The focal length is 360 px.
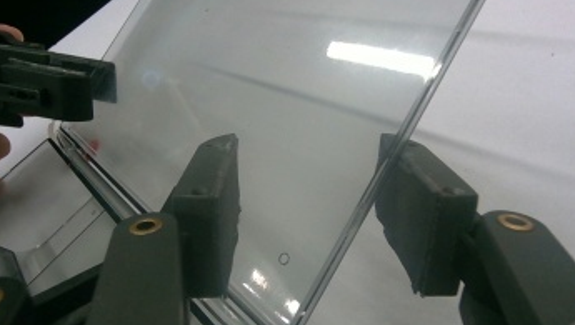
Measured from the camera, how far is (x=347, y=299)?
124 millimetres

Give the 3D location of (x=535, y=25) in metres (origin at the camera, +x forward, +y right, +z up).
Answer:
(0.173, 0.118, 0.065)

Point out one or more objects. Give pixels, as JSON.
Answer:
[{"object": "lid", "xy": [305, 69]}]

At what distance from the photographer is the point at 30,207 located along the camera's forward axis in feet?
0.642

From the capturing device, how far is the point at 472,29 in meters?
0.188

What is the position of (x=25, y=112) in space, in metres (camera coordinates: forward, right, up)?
(0.172, -0.126, 0.024)

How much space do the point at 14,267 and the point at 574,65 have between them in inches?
11.03

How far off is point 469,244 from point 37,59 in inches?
9.16

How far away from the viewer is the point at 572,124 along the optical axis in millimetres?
135

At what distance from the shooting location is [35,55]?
202mm

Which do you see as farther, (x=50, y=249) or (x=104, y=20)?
(x=104, y=20)

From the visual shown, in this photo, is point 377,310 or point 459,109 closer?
point 377,310

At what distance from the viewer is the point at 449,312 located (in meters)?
0.111

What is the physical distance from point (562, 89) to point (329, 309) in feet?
0.416

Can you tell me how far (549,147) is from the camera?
0.436 ft

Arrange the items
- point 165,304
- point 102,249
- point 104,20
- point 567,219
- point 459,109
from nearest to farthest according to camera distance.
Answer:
point 165,304 < point 567,219 < point 459,109 < point 102,249 < point 104,20

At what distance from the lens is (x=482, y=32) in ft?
0.603

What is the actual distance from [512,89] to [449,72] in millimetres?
29
